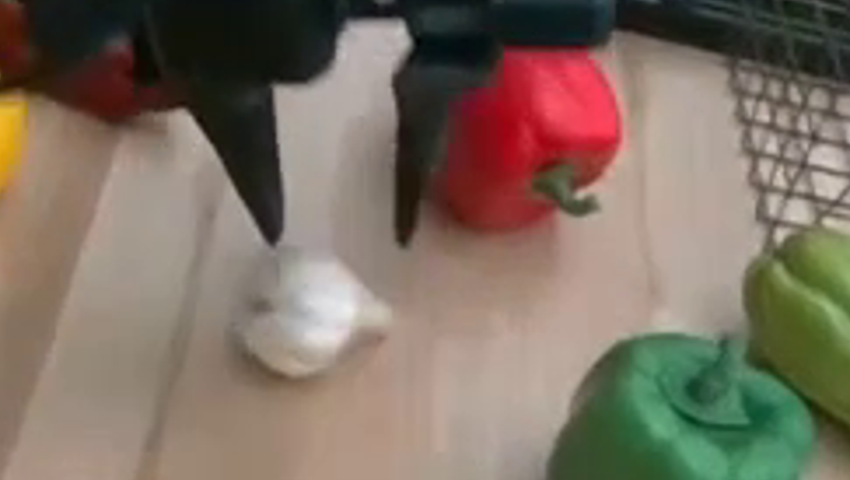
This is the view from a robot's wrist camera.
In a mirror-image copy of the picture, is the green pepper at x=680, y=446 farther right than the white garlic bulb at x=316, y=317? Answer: No
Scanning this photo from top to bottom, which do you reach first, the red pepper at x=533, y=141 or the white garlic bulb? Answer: The red pepper
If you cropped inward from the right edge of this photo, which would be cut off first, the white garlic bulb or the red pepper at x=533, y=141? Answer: The red pepper
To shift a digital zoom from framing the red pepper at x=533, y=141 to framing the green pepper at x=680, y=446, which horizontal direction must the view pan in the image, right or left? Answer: Right
